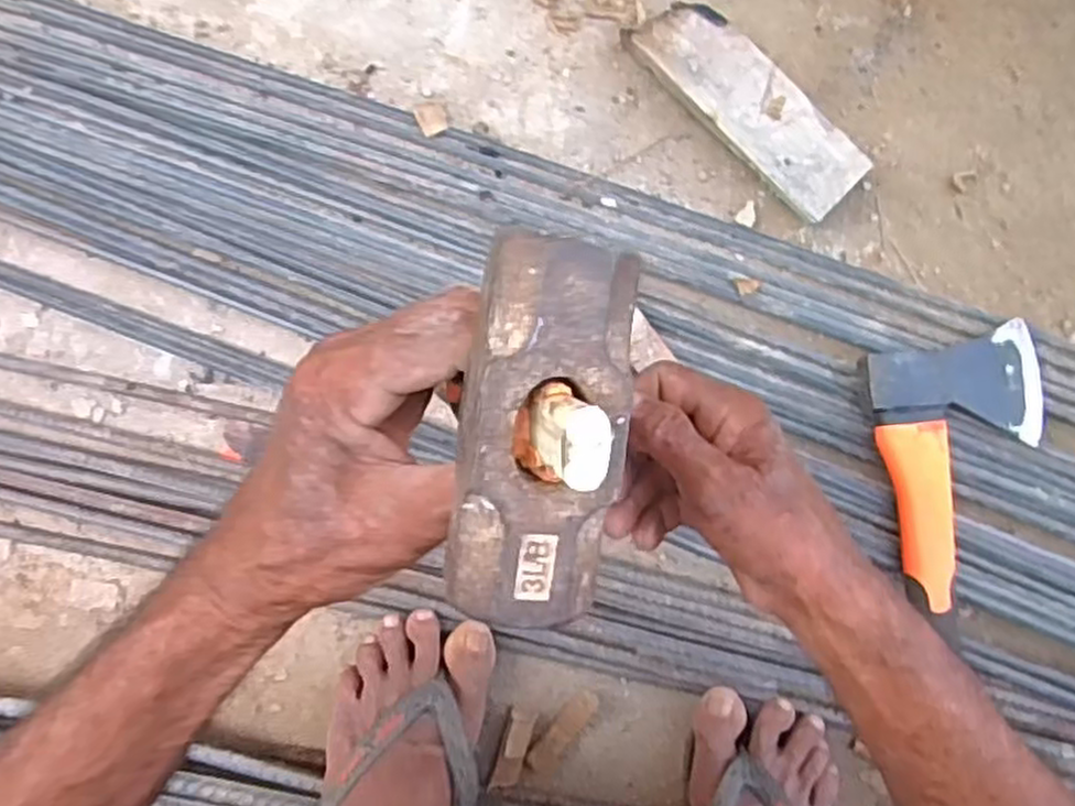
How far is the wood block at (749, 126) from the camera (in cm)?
57.9
